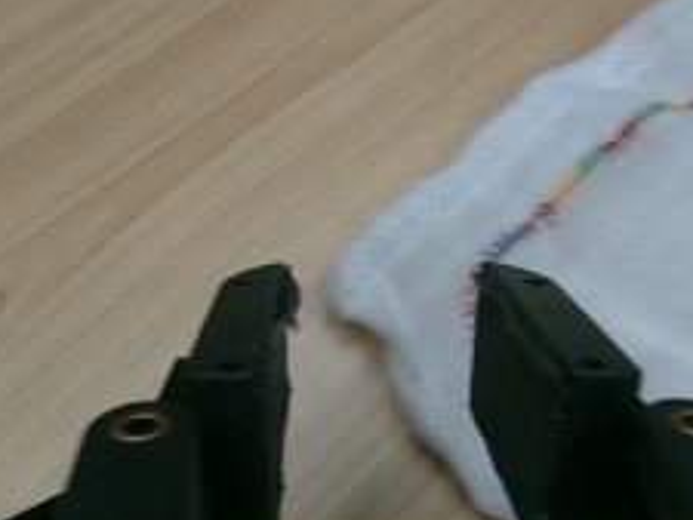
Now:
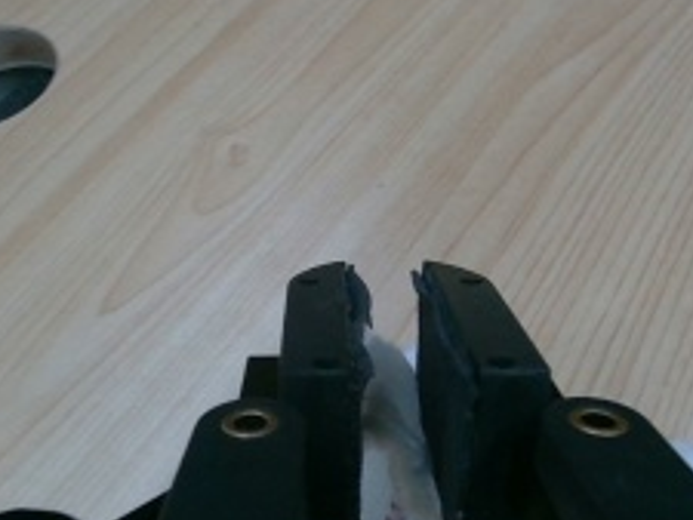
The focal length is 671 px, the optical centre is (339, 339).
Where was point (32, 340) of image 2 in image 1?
out of view
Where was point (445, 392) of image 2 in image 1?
on the gripper
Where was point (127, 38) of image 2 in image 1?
out of view
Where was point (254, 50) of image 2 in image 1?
out of view
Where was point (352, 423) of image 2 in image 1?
on the gripper
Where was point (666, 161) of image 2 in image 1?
out of view
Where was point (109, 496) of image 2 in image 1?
out of view
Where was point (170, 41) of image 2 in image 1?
out of view
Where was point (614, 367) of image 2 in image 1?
out of view
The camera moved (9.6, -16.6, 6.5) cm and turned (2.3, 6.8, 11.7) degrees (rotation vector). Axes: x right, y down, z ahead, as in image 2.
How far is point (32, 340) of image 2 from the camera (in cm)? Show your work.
Same point in image 1: out of view, so can't triangulate
Depth by eye: about 17.5 cm
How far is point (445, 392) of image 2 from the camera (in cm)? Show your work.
Same point in image 1: it moves with the camera, so can't triangulate
Depth by eye: about 8.7 cm
